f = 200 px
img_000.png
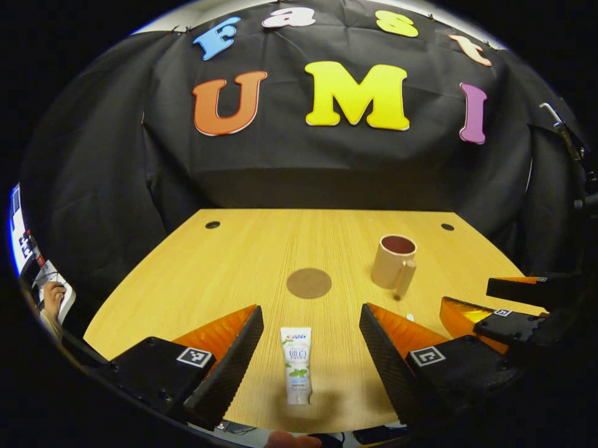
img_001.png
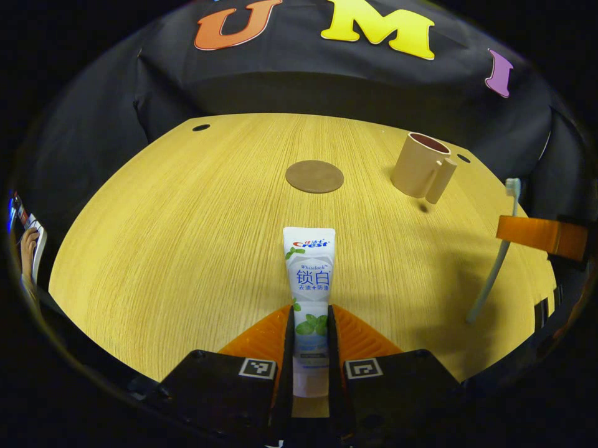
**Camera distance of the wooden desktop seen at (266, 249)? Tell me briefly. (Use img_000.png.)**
Close to 465 mm.

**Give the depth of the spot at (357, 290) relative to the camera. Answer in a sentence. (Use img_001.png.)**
The depth is 166 mm.

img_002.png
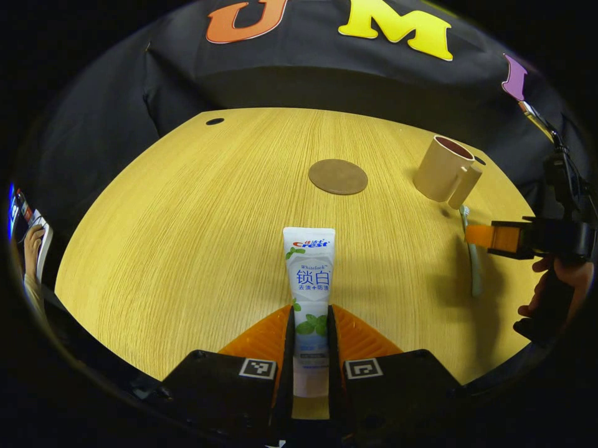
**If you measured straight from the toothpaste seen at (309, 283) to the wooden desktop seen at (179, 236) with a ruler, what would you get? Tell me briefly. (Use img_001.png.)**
About 167 mm apart.

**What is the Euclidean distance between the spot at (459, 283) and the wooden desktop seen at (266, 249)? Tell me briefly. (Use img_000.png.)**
Estimated: 455 mm.

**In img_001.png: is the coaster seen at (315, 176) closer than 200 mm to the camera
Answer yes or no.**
no

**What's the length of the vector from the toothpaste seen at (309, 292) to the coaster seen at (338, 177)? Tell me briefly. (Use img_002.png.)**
Somewhere around 198 mm.

